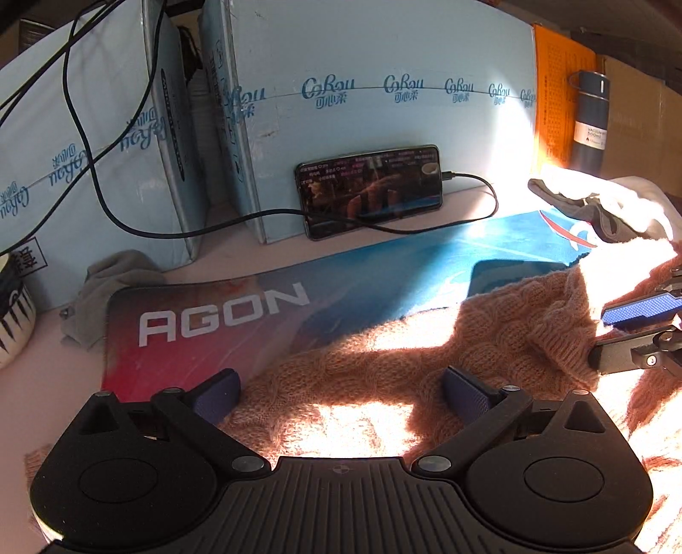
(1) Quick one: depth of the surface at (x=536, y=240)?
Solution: The surface at (x=536, y=240) sits about 26.7 cm away.
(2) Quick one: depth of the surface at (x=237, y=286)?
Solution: The surface at (x=237, y=286) sits about 23.8 cm away.
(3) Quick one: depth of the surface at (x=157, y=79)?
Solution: The surface at (x=157, y=79) sits about 18.7 cm away.
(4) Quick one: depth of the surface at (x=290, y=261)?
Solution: The surface at (x=290, y=261) sits about 27.2 cm away.
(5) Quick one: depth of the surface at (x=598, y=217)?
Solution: The surface at (x=598, y=217) sits about 25.8 cm away.
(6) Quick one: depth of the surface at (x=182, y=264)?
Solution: The surface at (x=182, y=264) sits about 28.0 cm away.
